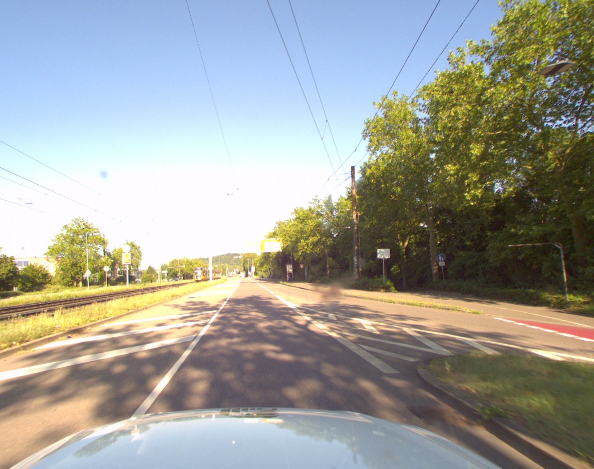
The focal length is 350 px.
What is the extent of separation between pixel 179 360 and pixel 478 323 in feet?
32.1

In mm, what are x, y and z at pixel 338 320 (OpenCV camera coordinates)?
(1324, 2873, 12022)

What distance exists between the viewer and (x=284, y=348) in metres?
7.15

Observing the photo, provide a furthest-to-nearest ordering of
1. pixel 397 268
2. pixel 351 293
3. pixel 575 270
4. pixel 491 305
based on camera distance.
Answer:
pixel 397 268, pixel 351 293, pixel 575 270, pixel 491 305

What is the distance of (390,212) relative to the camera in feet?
121

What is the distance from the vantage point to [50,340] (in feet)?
24.3

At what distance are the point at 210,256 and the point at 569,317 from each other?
162 ft

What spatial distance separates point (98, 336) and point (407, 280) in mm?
39060

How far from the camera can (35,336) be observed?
7093mm

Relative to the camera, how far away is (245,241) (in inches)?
2261

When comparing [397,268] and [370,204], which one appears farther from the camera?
[397,268]

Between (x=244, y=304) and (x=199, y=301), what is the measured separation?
321 cm

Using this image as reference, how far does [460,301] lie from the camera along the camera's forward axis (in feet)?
62.2

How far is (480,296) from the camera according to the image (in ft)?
75.7

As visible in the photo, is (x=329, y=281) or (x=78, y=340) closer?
(x=78, y=340)

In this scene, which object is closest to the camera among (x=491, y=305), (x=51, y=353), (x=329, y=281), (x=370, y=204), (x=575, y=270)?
(x=51, y=353)

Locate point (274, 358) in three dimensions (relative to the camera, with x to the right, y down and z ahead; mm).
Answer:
(-421, 2213, 6186)

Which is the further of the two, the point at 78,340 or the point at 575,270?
the point at 575,270

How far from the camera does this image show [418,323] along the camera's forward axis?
11.7 metres

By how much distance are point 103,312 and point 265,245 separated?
45.4m

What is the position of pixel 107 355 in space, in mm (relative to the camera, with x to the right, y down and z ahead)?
(-3711, 2305, 6215)

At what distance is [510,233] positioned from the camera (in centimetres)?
2161

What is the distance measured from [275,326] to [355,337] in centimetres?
261
